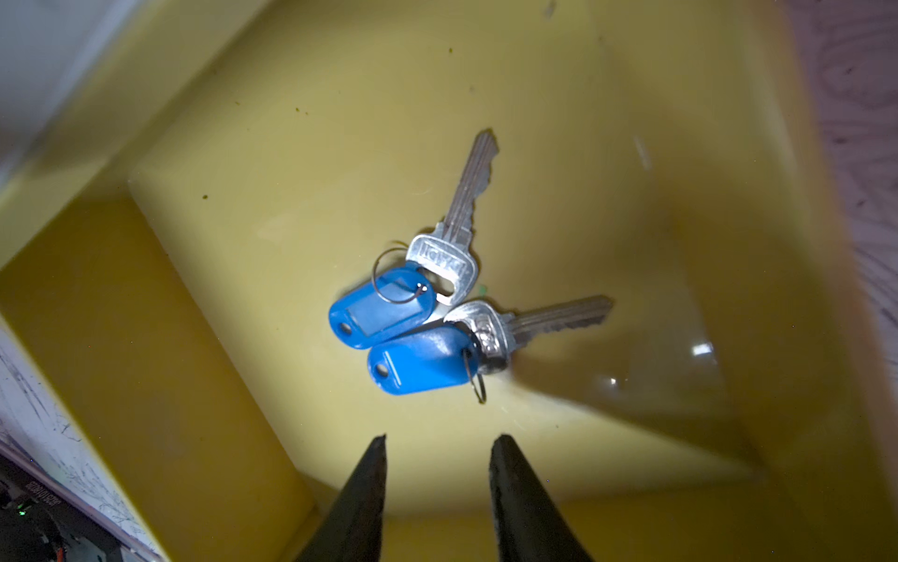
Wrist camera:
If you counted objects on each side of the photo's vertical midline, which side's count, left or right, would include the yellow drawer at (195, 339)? left
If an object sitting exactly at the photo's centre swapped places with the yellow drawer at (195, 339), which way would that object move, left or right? left
